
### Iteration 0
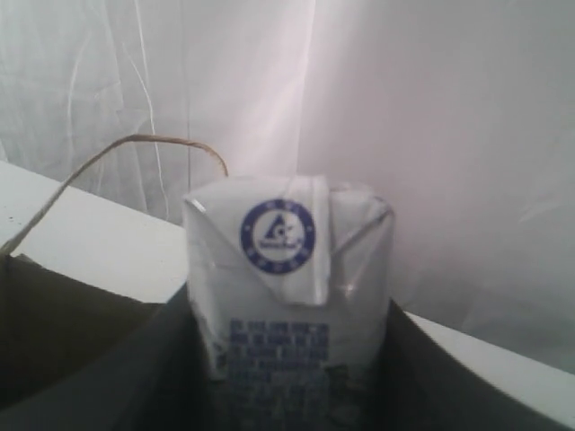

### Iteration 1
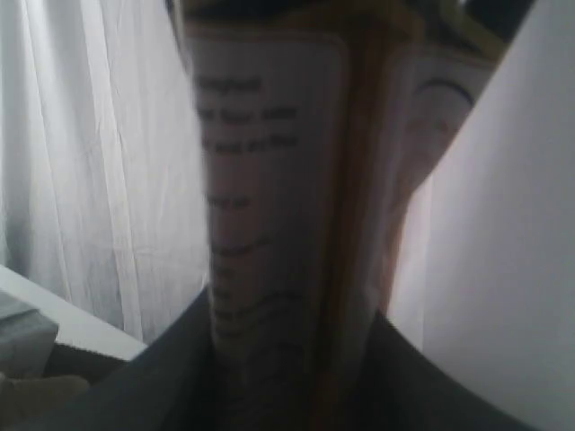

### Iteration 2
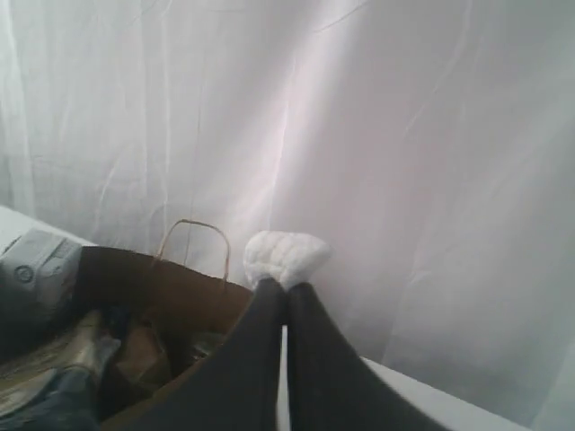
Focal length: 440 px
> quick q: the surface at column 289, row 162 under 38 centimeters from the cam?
No
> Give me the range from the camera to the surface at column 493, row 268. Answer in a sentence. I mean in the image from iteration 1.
I'd estimate 39.3 centimeters.
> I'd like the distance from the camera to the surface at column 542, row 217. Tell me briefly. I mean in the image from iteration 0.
45.1 centimeters.
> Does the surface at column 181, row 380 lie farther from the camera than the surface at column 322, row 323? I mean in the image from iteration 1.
No
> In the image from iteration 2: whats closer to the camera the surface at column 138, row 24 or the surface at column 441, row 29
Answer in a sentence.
The surface at column 441, row 29 is the nearer one.
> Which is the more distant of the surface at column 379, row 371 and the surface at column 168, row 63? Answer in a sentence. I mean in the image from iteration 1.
The surface at column 168, row 63 is farther.
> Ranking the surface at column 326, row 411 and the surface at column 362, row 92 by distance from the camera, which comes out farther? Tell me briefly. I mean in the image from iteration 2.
The surface at column 362, row 92, by depth.
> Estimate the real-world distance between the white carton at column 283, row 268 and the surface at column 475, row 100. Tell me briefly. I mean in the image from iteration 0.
About 37.3 centimeters.
